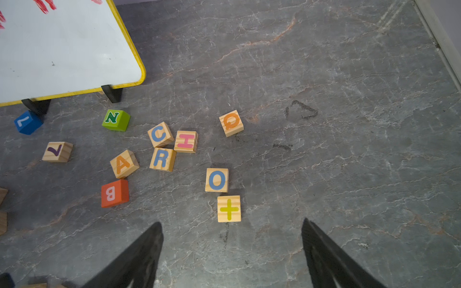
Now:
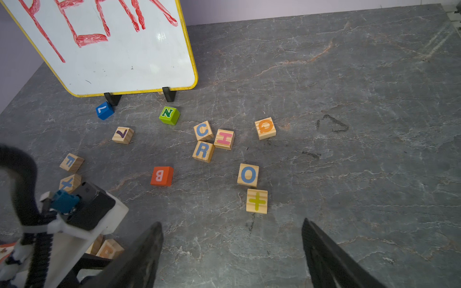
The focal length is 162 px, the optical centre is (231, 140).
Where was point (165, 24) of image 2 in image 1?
[85, 2]
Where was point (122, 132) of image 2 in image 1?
[56, 148]
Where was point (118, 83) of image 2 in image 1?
[39, 86]
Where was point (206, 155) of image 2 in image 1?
[166, 164]
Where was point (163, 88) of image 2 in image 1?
[103, 87]
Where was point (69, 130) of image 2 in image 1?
out of view
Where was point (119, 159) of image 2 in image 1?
[58, 183]
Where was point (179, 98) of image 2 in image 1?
[127, 96]
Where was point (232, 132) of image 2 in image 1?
[194, 133]
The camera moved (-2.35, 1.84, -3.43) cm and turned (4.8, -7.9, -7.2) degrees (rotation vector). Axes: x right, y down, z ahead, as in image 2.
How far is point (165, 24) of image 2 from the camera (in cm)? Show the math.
In image 1: (85, 2)
Lens distortion: small, but non-square pixels can throw off triangulation
Depth by eye ≈ 27.9 cm
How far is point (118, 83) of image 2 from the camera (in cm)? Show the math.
In image 1: (39, 86)
Lens distortion: small
Without the rotation = (39, 86) rotated by (-4.8, 7.9, 7.2) degrees = (95, 88)
Parallax in x = 95 - 118 = -23 px
Pixels from centre = 95 - 231 = -136 px
Depth = (focal length × move right - pixels from centre × move ahead) / parallax = (162 × (-2.35) - (-136) × (-3.43)) / (-23) = (-380.7 - 466.48) / (-23) = -847.18 / (-23) = 36.8 cm
